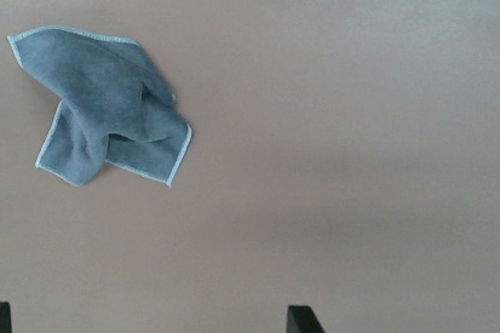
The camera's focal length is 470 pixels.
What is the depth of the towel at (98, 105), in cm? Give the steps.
Actual size ≈ 16.0 cm
Edges: (98, 170), (100, 36)
Size in the image = √((100 − 98)² + (170 − 36)²) = 134 px
Depth = focal length × actual size / size in the image = 470 × 16.0 / 134 = 56.1 cm
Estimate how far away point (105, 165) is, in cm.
59.3
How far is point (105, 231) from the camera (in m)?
0.612
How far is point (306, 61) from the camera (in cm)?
57.5
